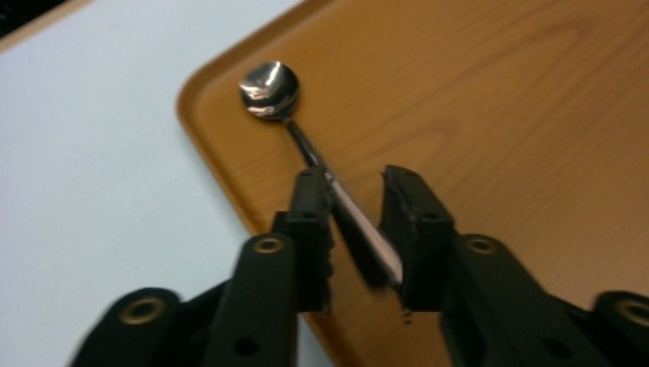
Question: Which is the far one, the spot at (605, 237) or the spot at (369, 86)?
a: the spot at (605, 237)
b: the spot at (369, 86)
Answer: b: the spot at (369, 86)

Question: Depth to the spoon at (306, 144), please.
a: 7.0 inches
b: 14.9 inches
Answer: a: 7.0 inches

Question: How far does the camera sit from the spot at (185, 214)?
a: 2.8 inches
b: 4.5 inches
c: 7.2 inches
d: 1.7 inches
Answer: c: 7.2 inches

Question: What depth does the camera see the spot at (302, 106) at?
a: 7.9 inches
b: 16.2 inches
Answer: a: 7.9 inches

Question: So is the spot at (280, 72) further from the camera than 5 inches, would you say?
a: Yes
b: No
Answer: a: Yes

